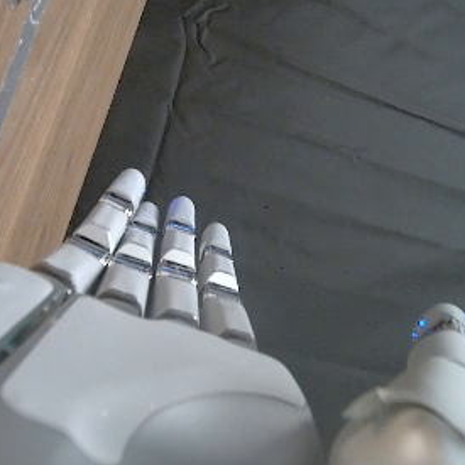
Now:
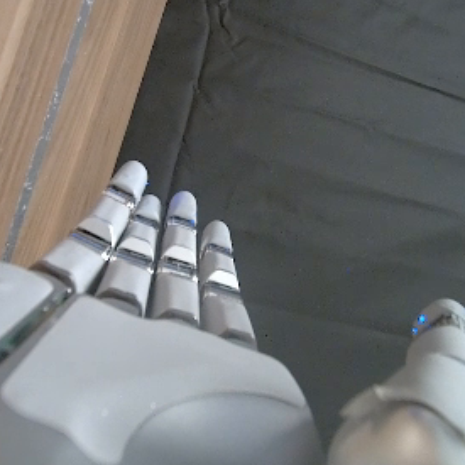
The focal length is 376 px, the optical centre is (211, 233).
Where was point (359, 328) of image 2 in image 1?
[339, 366]
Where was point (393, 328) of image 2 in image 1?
[379, 366]
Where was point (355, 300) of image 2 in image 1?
[336, 335]
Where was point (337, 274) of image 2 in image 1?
[317, 308]
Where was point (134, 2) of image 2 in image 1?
[98, 19]
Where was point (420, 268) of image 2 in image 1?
[403, 302]
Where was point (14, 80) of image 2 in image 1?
out of view
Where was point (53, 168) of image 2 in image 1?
out of view
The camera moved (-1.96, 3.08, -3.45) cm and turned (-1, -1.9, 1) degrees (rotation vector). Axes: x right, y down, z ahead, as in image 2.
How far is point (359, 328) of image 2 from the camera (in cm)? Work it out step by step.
In image 1: (339, 366)
Lens distortion: small, but non-square pixels can throw off triangulation
Depth by eye ≈ 59.6 cm
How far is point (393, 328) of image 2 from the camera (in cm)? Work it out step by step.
In image 1: (379, 366)
Lens distortion: small, but non-square pixels can throw off triangulation
Depth by eye ≈ 60.2 cm
